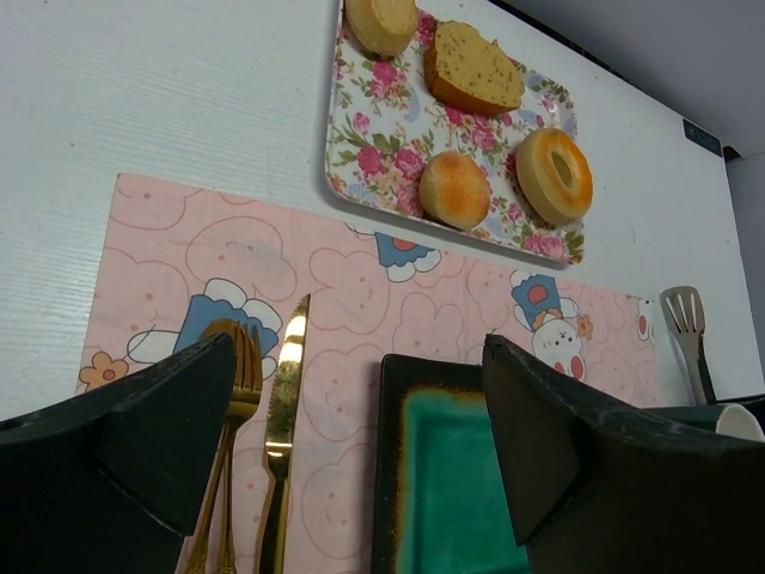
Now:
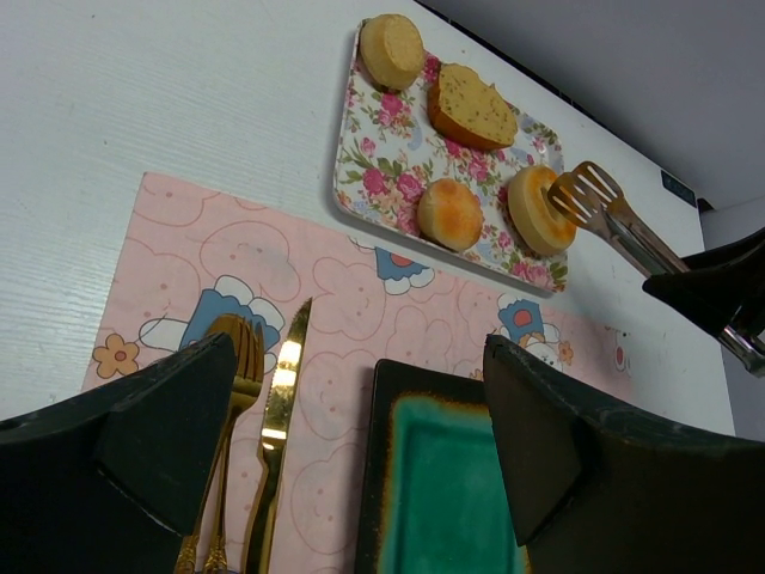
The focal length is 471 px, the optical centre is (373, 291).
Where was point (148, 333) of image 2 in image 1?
[137, 347]
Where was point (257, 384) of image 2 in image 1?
[256, 392]
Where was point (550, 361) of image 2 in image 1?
[568, 338]
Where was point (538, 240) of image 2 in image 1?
[550, 211]
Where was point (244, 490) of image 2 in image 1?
[251, 502]
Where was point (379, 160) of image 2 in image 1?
[374, 137]
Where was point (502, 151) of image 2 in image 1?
[509, 114]
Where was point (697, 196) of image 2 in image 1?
[723, 144]
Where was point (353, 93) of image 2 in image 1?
[341, 64]
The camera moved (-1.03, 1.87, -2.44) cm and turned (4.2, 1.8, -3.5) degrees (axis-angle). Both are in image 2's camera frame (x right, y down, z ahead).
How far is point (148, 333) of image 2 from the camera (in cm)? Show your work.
In image 1: (137, 347)
Lens distortion: small
With the camera's turn undone = (137, 347) rotated by (-4.2, -1.8, 3.5) degrees = (111, 368)
Parallax in x = 111 - 148 = -37 px
Pixels from centre = 111 - 373 = -262 px
Depth = (focal length * move right - pixels from centre * move ahead) / parallax = (471 * (-1.03) - (-262) * (-2.44)) / (-37) = (-485.13 - 639.28) / (-37) = -1124.41 / (-37) = 30.4 cm
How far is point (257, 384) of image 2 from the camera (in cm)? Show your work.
In image 1: (256, 392)
Lens distortion: small
With the camera's turn undone = (256, 392) rotated by (-4.2, -1.8, 3.5) degrees = (231, 422)
Parallax in y = 422 - 384 = 38 px
Pixels from centre = 422 - 291 = 131 px
Depth = (focal length * move down - pixels from centre * move ahead) / parallax = (471 * 1.87 - 131 * (-2.44)) / 38 = (880.77 - (-319.64)) / 38 = 1200.41 / 38 = 31.6 cm
